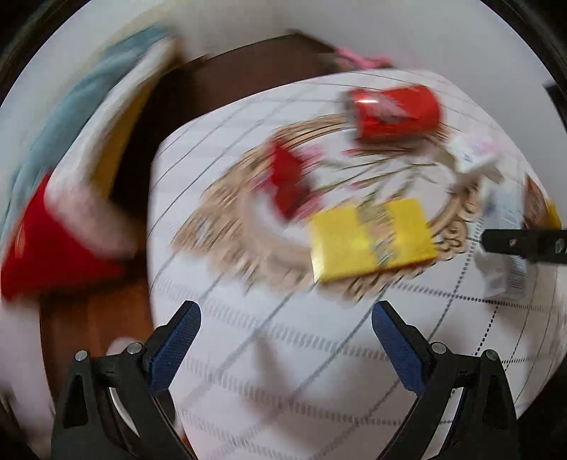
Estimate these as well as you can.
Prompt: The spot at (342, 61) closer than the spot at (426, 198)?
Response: No.

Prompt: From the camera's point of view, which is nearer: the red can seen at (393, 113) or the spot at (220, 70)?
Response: red can seen at (393, 113)

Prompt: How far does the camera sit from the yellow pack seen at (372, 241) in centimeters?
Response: 15.2

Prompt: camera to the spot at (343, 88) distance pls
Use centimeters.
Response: 25.0

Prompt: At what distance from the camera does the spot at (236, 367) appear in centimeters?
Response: 14.6

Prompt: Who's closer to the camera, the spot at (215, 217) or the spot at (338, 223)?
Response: spot at (338, 223)

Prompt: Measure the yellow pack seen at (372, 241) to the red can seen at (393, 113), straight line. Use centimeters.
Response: 12.1

